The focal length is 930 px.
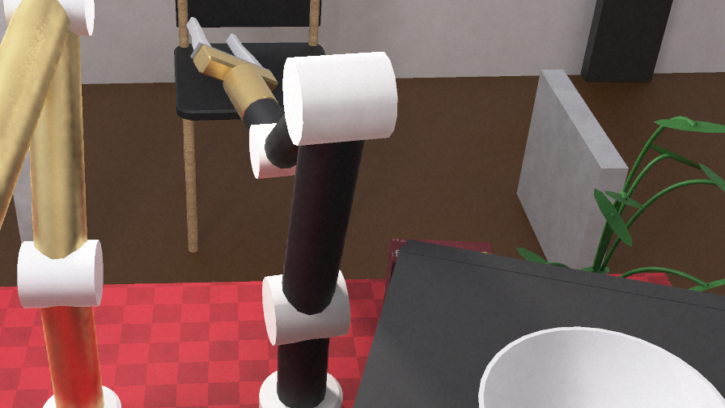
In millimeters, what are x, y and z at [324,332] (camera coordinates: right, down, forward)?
(-34, 115, 838)

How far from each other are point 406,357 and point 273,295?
8.18 inches

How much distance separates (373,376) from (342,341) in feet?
1.332

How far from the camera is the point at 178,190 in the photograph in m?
2.925

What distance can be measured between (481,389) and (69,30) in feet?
1.415

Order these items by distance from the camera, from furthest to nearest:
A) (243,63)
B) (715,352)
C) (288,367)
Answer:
(243,63)
(288,367)
(715,352)

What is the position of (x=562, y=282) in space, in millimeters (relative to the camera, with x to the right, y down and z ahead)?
(156, 61, 727)

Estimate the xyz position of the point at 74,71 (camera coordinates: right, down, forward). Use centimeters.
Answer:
(-23.2, -10.7, 75.2)

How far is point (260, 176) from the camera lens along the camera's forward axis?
1.071m

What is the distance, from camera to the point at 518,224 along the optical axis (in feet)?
9.517

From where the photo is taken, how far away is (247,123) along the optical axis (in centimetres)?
111.5

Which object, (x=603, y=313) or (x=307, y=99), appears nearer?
(x=307, y=99)

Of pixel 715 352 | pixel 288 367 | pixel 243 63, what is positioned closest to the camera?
pixel 715 352

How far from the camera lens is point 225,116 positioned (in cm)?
243.6

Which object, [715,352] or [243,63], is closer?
[715,352]

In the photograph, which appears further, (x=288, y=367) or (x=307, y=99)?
(x=288, y=367)

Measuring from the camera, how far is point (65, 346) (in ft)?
2.640

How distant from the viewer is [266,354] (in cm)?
100.5

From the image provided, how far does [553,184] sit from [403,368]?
2.131 metres

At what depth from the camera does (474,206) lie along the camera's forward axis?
2.970 m

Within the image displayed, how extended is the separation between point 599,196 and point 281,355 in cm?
32.3

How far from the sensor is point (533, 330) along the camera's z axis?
678 mm

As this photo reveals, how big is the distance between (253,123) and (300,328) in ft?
1.152
